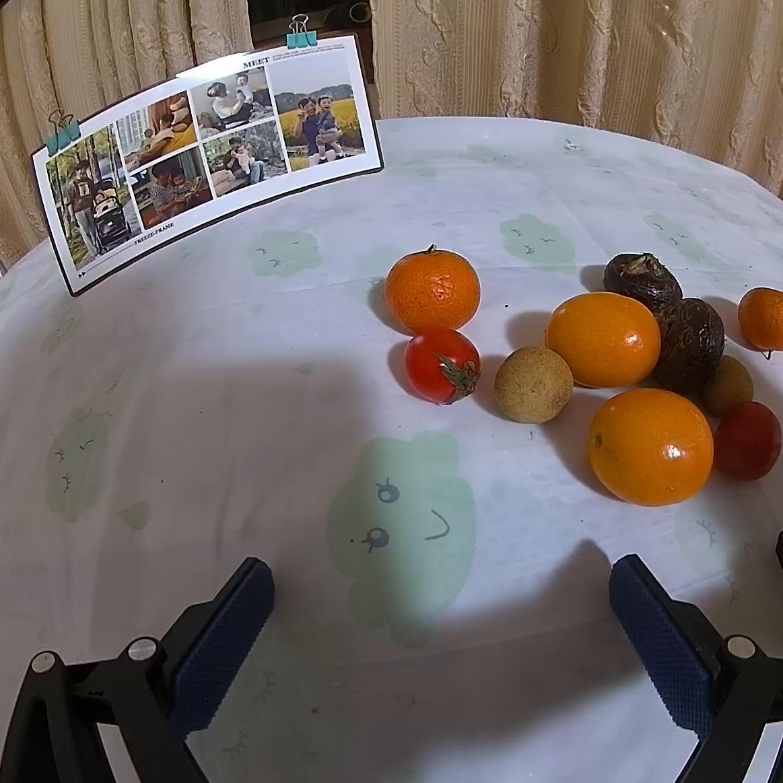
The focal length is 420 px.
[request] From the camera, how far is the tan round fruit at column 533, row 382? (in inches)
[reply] ~5.1 in
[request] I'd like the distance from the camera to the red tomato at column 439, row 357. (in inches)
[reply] ~5.3 in
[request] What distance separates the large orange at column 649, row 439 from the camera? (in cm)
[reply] ~10.7 cm
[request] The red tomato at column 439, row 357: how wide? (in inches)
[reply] ~1.0 in
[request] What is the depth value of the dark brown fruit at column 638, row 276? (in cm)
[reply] ~17.3 cm
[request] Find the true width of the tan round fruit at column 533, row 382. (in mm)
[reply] ~27 mm
